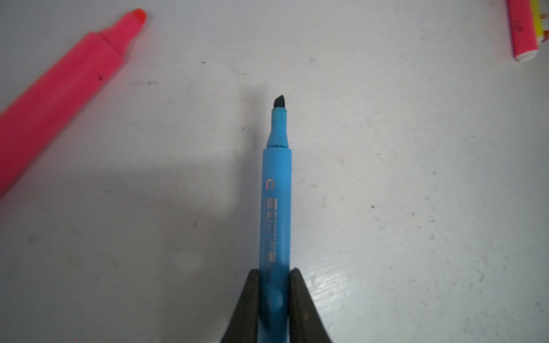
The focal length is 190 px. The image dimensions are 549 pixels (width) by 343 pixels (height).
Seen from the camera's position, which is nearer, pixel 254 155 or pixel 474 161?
pixel 254 155

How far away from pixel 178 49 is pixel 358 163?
5.20 inches

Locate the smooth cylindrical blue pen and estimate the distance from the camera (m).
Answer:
(276, 193), 0.090 m

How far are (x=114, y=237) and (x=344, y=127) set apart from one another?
146mm

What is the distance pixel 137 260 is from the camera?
9.4 cm

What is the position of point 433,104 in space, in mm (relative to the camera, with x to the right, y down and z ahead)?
(139, -51, 167)

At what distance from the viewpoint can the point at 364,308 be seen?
0.419 feet

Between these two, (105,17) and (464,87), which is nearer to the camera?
(105,17)

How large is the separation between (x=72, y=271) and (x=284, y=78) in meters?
0.14

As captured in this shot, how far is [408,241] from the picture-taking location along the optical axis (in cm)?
14.4

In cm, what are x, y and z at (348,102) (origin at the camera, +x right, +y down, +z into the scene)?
(5.5, -4.4, 14.0)

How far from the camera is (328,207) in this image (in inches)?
4.99

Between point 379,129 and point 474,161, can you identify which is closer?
point 379,129

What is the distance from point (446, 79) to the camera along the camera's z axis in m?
0.18

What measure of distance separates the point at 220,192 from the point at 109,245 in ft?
0.18

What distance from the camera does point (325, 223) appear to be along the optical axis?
0.411ft

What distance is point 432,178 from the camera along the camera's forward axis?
0.16 metres

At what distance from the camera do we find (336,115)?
13.5cm
